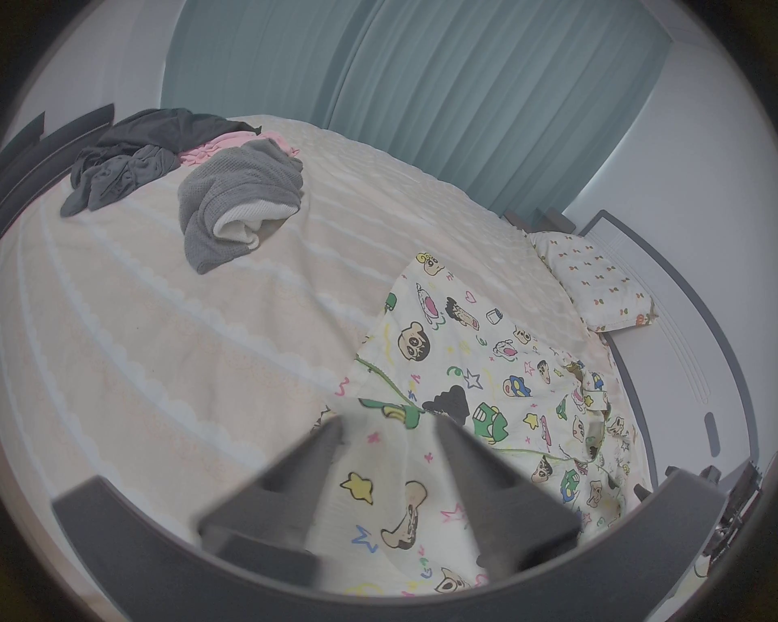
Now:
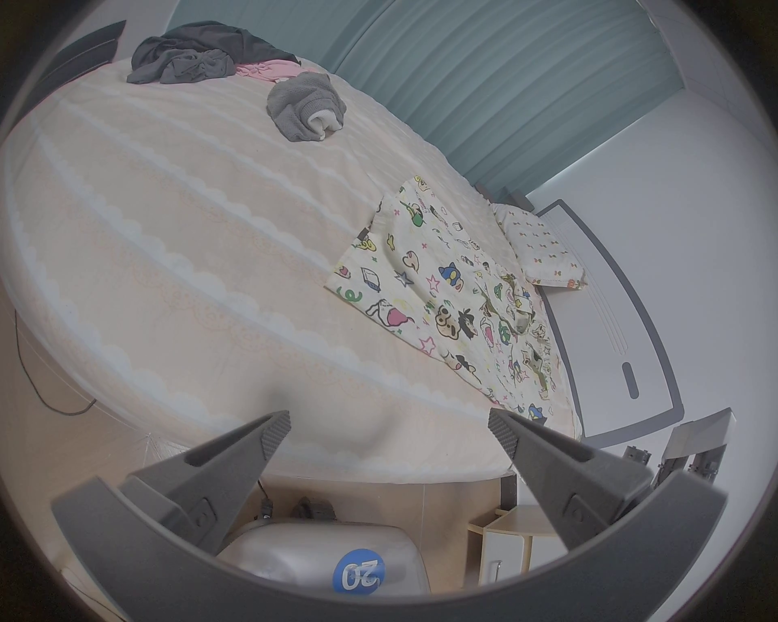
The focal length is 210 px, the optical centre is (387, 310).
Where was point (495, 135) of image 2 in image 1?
[514, 154]
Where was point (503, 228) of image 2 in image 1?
[548, 263]
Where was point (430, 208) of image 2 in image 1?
[448, 306]
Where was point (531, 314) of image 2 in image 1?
[606, 410]
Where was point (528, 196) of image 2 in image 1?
[565, 213]
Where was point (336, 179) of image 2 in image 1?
[251, 345]
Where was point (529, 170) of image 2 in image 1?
[559, 184]
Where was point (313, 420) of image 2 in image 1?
out of view
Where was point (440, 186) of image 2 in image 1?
[462, 244]
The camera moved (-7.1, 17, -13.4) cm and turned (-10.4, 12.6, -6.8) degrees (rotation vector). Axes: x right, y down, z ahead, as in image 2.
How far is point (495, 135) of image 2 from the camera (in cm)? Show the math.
In image 1: (514, 154)
Lens distortion: too large to triangulate
Depth ≈ 109.6 cm
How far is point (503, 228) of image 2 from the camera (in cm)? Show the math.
In image 1: (548, 263)
Lens distortion: too large to triangulate
Depth ≈ 104.1 cm
